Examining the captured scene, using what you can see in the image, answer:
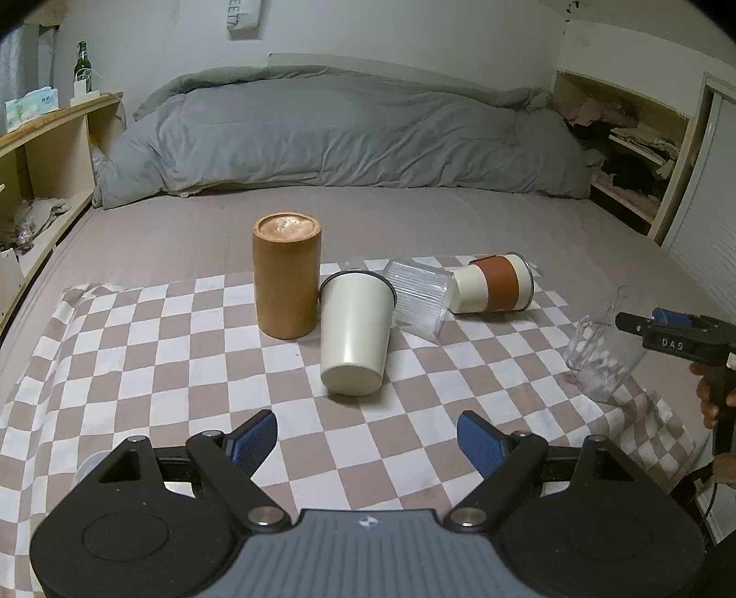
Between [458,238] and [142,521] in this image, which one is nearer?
[142,521]

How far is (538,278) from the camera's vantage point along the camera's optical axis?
534 millimetres

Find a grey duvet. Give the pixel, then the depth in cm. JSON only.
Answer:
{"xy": [344, 134], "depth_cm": 88.5}

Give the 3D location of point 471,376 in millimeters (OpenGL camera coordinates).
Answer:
(113, -44, -358)

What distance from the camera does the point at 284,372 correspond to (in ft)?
1.09

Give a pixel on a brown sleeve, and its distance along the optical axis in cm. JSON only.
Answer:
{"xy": [494, 285], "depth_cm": 40.0}

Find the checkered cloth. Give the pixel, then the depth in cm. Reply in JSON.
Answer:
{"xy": [138, 344], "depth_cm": 32.4}

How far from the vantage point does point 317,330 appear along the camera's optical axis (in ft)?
1.25

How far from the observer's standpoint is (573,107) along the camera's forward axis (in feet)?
3.99

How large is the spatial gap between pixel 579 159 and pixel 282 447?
1664 millimetres

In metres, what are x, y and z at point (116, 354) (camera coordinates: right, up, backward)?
(-0.277, -0.021, -0.307)

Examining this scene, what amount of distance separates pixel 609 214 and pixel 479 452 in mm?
1614

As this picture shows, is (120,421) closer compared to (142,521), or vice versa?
(142,521)

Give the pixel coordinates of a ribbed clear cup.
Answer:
(421,299)

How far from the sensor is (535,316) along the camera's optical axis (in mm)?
454

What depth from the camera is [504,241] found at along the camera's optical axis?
0.80m

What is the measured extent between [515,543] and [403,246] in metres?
0.70

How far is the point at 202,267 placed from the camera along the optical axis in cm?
56.0

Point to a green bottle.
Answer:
[83,65]

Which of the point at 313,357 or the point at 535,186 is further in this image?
the point at 535,186

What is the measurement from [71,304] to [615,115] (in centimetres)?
212.7

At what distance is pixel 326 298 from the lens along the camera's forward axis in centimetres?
33.6

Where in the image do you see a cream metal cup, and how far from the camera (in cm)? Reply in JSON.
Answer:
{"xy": [356, 334], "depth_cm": 30.3}
